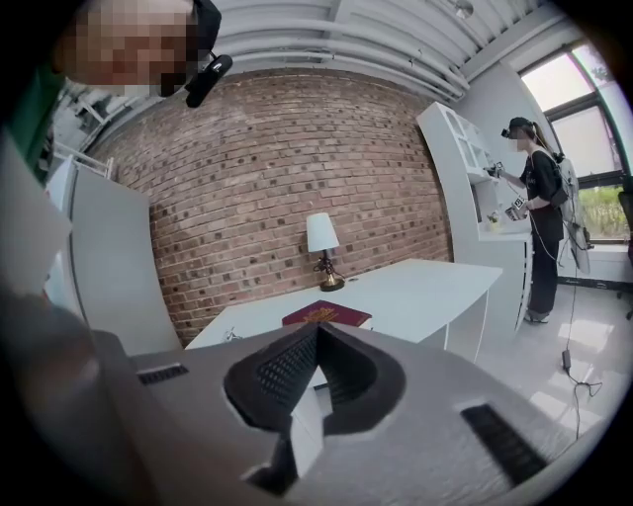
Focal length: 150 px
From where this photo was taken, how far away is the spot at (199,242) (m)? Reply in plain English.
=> The spot at (199,242) appears at a camera distance of 0.705 metres.
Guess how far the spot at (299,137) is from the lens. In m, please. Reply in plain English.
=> The distance from the camera to the spot at (299,137) comes out to 0.815 metres.
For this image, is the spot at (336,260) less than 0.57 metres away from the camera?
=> No
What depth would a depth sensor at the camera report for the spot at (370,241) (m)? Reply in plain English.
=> The z-distance from the camera to the spot at (370,241) is 0.911 metres.
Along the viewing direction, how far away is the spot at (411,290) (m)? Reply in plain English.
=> The depth of the spot at (411,290) is 0.506 metres.
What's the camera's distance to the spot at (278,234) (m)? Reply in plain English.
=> The spot at (278,234) appears at a camera distance of 0.800 metres.
